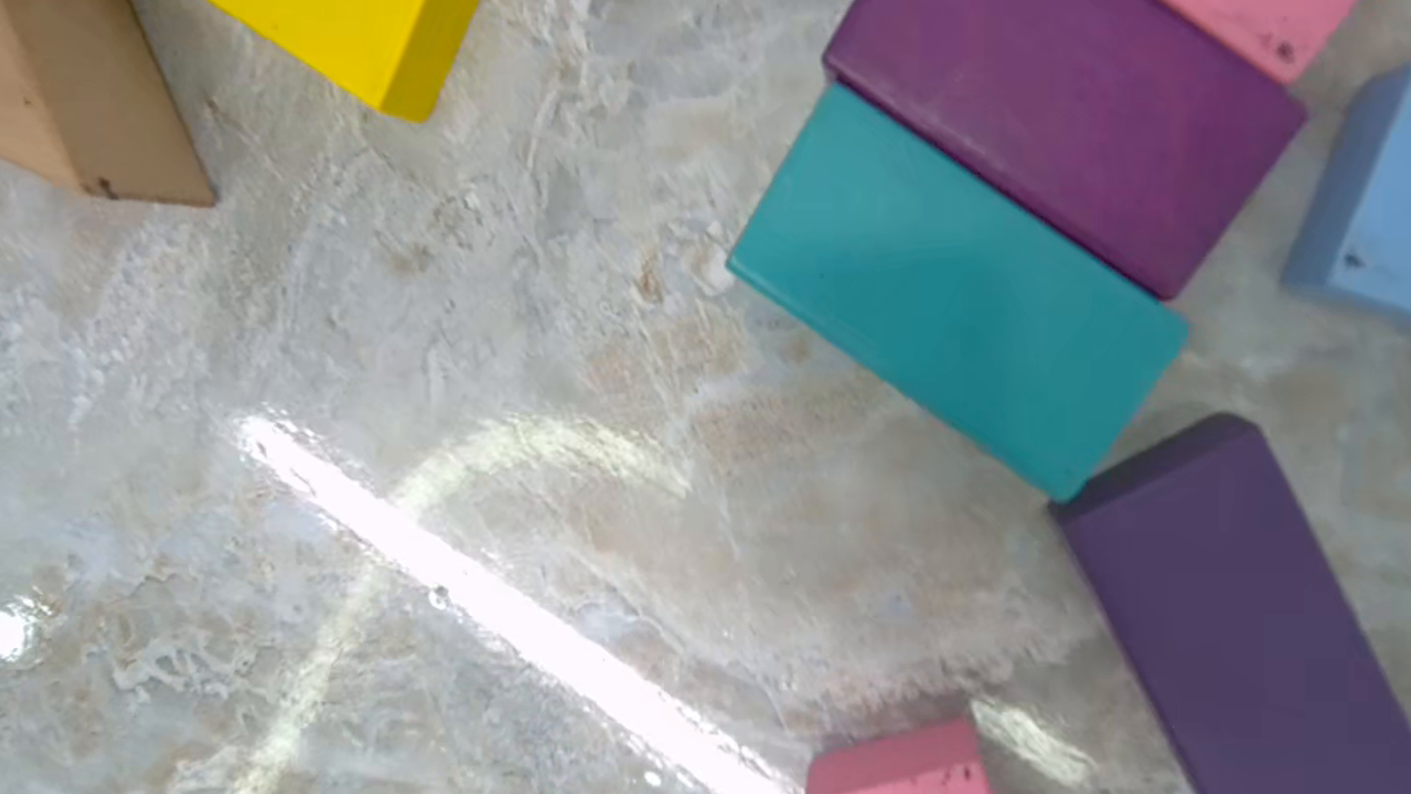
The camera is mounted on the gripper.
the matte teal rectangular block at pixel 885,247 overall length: 6 centimetres.
